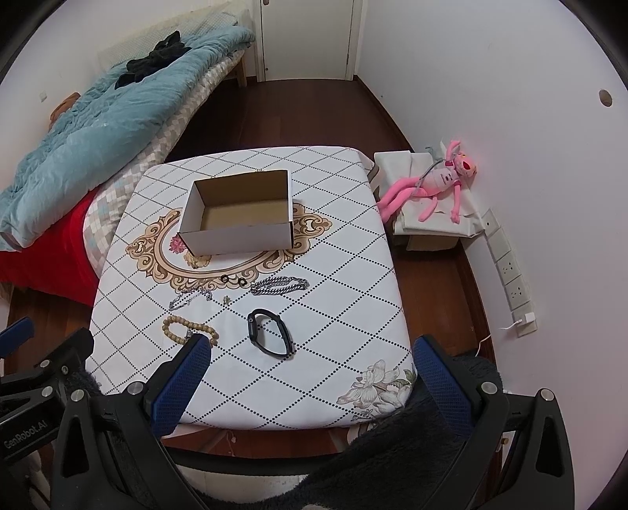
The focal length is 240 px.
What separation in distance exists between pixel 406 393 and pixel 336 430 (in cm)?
43.7

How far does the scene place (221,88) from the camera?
68.74 inches

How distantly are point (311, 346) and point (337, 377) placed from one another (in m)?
0.057

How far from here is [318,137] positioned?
1.298 m

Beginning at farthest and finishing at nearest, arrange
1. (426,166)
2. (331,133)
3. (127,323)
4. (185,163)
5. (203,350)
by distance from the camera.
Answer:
(331,133) > (426,166) > (185,163) > (127,323) > (203,350)

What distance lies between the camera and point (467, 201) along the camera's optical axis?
73.9cm

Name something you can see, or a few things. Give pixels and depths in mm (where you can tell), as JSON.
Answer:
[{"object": "black watch band", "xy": [270, 332]}, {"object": "open white cardboard box", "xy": [239, 216], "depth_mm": 425}, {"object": "thin silver chain", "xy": [190, 296]}, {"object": "patterned table", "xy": [353, 297], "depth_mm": 361}, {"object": "wooden bead bracelet", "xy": [184, 329]}, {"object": "door", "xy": [306, 35]}]

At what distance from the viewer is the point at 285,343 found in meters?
0.325

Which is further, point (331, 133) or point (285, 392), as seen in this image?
point (331, 133)

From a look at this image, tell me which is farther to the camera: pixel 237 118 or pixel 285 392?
pixel 237 118

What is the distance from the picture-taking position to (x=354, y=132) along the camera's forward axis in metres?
1.346

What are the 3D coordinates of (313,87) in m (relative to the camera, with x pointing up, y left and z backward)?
(1.596, -0.008, -1.725)

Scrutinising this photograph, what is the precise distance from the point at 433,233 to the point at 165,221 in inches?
30.71

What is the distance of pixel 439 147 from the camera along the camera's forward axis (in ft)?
2.841

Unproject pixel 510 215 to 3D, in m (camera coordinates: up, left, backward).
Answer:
(0.160, -0.628, -0.562)

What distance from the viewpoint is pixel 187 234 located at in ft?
1.080

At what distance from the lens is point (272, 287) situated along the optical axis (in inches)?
14.37

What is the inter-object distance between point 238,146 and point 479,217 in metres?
1.276
